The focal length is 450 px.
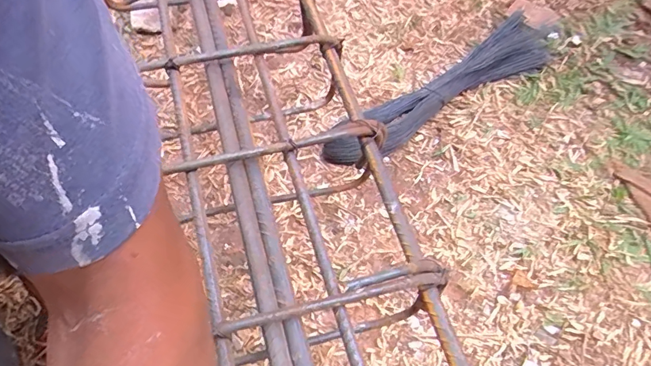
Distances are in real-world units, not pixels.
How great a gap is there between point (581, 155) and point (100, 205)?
0.677 meters

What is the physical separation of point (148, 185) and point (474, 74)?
65.0 cm

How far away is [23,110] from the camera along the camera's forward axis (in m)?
0.129

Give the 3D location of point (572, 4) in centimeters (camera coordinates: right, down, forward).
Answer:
(43.9, -31.8, 81.7)

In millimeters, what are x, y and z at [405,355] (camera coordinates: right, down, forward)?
(91, 196, 509)

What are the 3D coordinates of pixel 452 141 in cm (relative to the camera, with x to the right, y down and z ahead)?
(18.6, -6.1, 66.3)

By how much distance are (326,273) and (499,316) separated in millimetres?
311

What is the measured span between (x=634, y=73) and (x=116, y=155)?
0.820m

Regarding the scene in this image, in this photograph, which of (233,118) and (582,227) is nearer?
(233,118)

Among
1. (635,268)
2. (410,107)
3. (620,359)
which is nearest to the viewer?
(620,359)

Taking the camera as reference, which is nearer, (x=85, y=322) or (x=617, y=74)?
(x=85, y=322)

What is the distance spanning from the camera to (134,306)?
166 mm

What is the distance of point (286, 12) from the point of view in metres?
0.804

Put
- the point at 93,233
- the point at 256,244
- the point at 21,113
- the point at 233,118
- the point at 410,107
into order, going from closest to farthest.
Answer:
1. the point at 21,113
2. the point at 93,233
3. the point at 256,244
4. the point at 233,118
5. the point at 410,107

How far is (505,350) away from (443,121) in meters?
0.331

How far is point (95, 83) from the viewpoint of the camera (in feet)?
0.482

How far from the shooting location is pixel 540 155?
2.148ft

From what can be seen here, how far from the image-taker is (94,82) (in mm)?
147

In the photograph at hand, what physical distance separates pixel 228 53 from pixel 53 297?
0.978 ft

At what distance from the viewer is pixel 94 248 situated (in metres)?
0.157

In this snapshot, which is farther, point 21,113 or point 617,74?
point 617,74

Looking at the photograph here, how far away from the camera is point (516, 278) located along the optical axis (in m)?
0.559

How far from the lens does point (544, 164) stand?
2.115 ft
